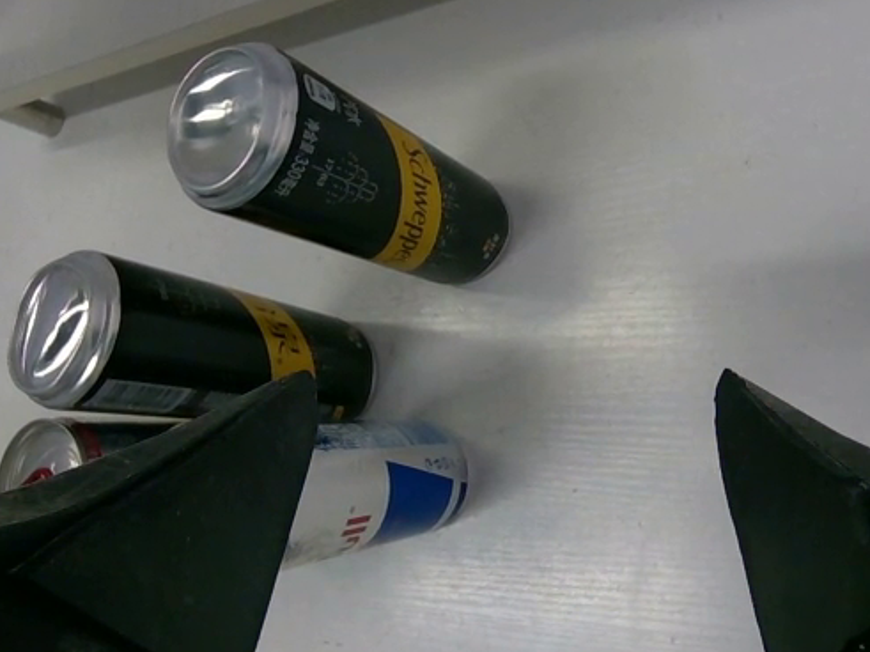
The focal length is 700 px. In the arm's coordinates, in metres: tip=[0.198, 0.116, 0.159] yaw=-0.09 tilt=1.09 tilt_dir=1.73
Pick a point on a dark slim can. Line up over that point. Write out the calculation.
Dark slim can: at (277, 149)
Where the gripper would land: (686, 404)
Gap right in the image ~ -0.085 m
Gap up in the image ~ 0.073 m
Image right, in the arm's axes = (cos(yaw), sin(yaw)) = (cos(-0.09), sin(-0.09)) = (0.996, -0.090)
Image up, in the arm's axes = (-sin(yaw), cos(yaw)) = (0.090, 0.996)
Move = gap right * image right + gap up * image up = -0.085 * (0.996, -0.090) + 0.073 * (0.090, 0.996) = (-0.078, 0.080) m
Target = tip + move = (0.198, 0.116) + (-0.078, 0.080) = (0.120, 0.196) m
Distance to move = sqrt((-0.078)**2 + 0.080**2) = 0.112 m
Already lined up (within 0.02 m)? 0.112 >= 0.02, so no
